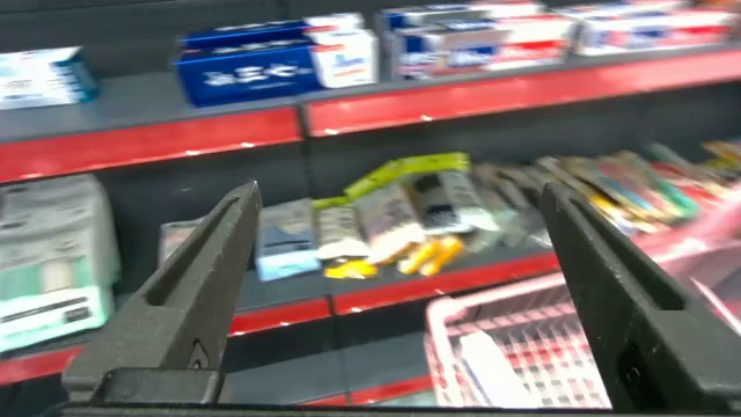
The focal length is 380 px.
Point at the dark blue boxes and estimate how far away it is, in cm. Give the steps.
Location: (278, 67)
Opposite edges: (178, 71), (377, 48)
Apparent size = sqrt((377 - 178)^2 + (71 - 48)^2) = 200 px
Real size ≈ 22.6 cm
Depth = focal length * real size / apparent size = 380 * 22.6 / 200 = 42.9 cm
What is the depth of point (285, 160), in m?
0.90
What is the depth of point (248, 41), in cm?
48.5
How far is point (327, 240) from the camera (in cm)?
79.6
